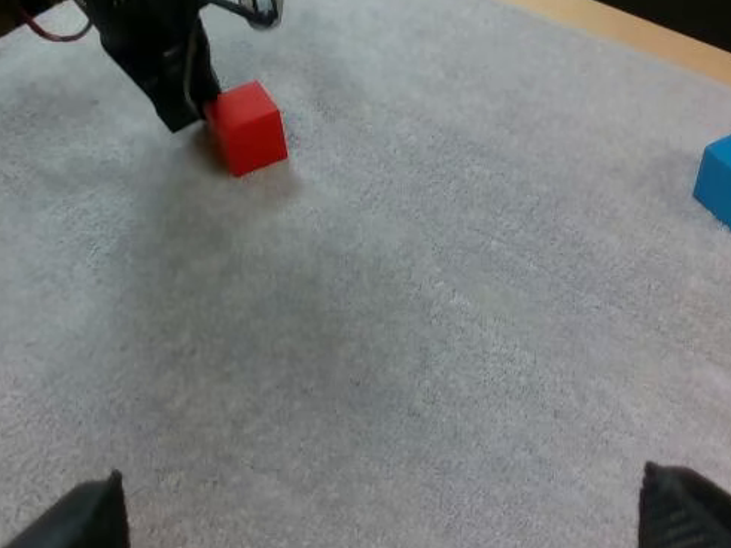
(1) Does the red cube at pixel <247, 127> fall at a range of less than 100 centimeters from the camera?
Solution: yes
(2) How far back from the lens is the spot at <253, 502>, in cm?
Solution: Estimated at 45.2 centimeters.
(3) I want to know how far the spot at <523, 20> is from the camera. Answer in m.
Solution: I'd estimate 0.676 meters.
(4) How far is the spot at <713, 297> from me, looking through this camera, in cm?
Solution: It's about 50.3 centimeters away.
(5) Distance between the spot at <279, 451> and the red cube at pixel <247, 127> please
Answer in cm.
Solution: Around 21.4 centimeters, point to point.
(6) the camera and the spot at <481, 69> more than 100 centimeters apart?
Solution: no
